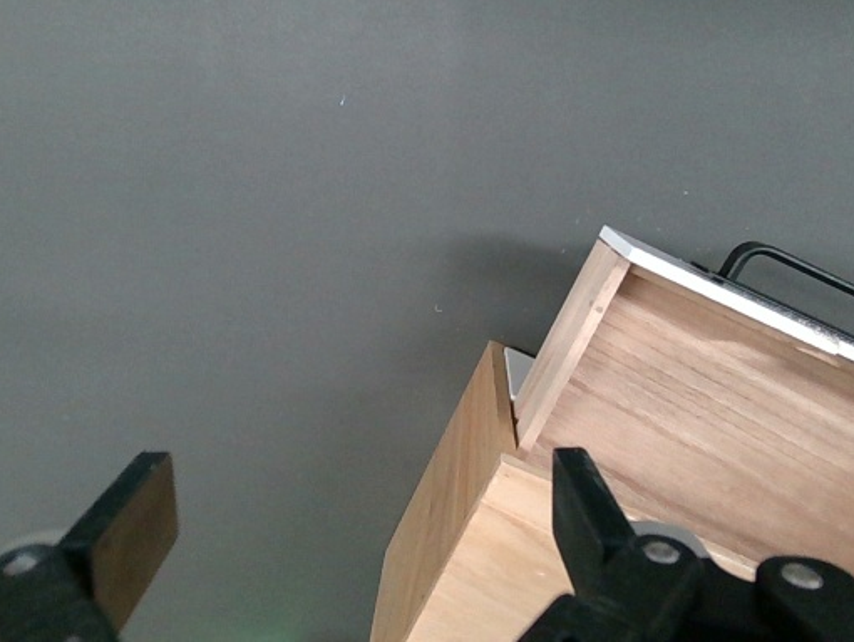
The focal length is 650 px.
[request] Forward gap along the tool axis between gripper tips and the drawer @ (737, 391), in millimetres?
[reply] Roughly 298 millimetres ahead of the tips.
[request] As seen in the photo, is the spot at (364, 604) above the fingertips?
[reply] No.
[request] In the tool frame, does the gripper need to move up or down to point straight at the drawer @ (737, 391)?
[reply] Shift down.
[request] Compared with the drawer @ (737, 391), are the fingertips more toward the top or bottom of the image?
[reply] The fingertips are closer to the bottom edge than the drawer @ (737, 391).
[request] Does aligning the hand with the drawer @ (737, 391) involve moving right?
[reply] Yes.
